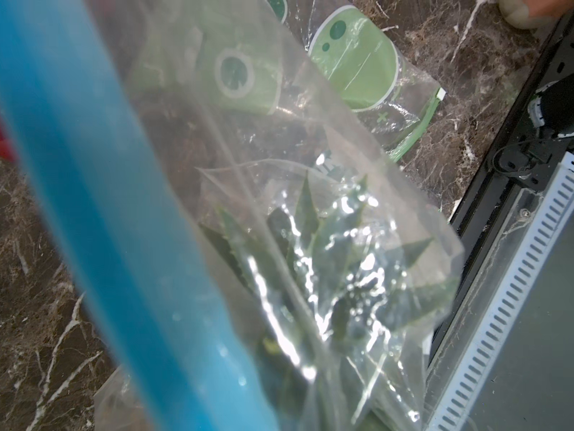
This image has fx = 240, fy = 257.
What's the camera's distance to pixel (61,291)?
11.9 in
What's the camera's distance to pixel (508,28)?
12.7 in
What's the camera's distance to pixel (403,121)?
11.8 in
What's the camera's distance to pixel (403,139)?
12.0 in
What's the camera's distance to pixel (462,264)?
11.7 in
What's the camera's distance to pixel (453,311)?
11.7 in
